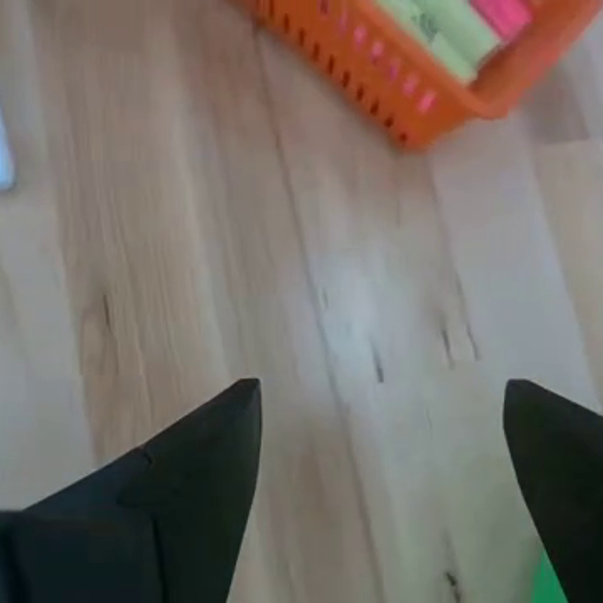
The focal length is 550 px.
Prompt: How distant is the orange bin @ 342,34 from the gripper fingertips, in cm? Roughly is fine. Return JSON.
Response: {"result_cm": 12}

